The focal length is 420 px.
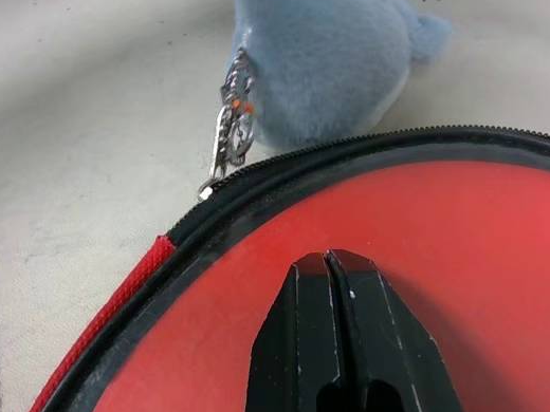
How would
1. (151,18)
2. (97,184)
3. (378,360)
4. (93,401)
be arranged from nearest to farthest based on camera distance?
(378,360) → (93,401) → (97,184) → (151,18)

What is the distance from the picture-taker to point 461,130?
125mm

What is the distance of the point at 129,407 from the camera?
0.091 metres

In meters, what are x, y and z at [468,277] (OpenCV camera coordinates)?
(0.049, 0.018, 0.104)

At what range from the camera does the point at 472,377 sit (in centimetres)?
9.2

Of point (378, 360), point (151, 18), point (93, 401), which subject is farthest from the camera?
point (151, 18)

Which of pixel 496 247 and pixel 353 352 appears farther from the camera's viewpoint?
pixel 496 247

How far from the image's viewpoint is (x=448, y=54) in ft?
0.596

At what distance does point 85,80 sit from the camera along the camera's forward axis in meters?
0.205

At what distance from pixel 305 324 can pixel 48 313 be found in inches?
4.01

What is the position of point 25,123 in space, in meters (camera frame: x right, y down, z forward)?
(-0.115, -0.038, 0.193)

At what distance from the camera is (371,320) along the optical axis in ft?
0.227

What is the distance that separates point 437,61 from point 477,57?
17 millimetres

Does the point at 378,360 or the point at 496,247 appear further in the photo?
the point at 496,247

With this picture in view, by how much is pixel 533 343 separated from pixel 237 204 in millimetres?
80

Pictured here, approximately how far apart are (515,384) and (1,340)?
0.478 feet

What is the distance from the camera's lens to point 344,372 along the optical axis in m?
0.062

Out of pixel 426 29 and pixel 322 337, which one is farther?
pixel 426 29

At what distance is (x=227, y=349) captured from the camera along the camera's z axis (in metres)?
0.096

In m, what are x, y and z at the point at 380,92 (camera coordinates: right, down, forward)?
(0.031, -0.034, 0.125)

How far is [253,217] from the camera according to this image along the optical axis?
4.46 inches

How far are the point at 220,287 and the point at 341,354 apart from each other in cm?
4.7

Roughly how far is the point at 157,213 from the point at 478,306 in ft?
0.351
